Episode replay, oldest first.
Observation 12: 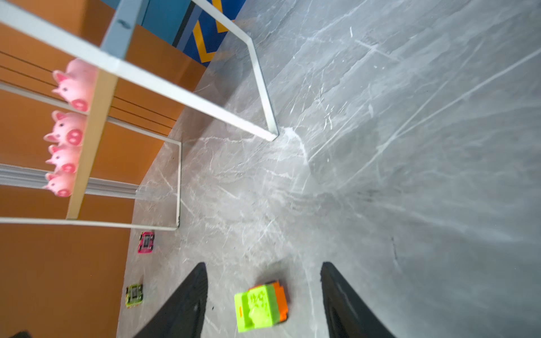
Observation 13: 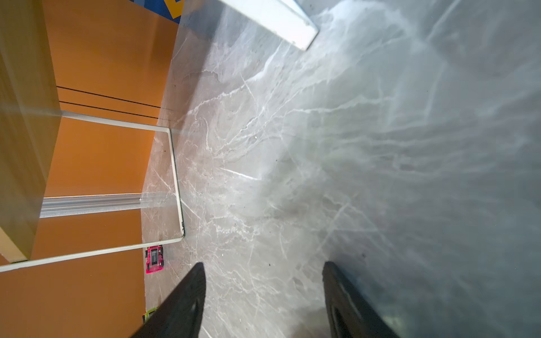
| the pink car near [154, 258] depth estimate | 37.7cm |
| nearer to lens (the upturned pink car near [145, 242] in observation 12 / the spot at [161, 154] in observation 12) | the upturned pink car near [145, 242] in observation 12 |
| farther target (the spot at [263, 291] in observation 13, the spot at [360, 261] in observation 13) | the spot at [263, 291] in observation 13 |
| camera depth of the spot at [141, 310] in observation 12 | 42.8cm |
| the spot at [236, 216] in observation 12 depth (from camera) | 24.8cm |
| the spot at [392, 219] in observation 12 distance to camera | 12.4cm |
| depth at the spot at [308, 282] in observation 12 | 15.7cm |
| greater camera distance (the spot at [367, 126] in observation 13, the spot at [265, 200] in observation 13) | the spot at [265, 200] in observation 13 |
